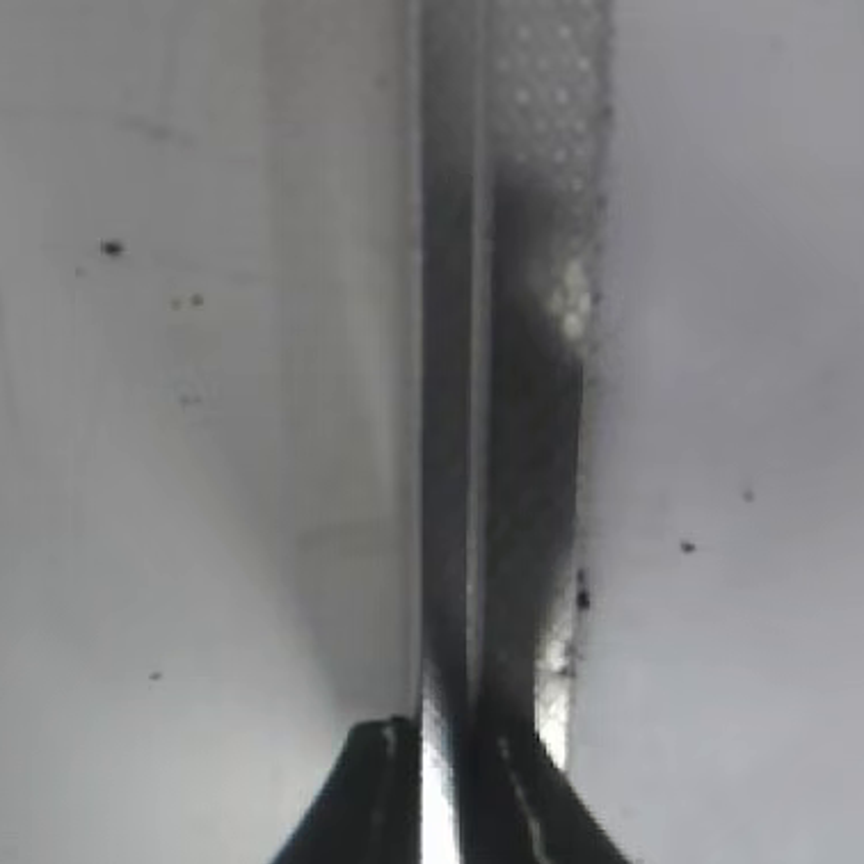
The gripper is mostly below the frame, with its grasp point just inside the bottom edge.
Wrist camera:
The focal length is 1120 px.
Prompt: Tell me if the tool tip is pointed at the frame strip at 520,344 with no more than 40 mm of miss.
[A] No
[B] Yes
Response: A

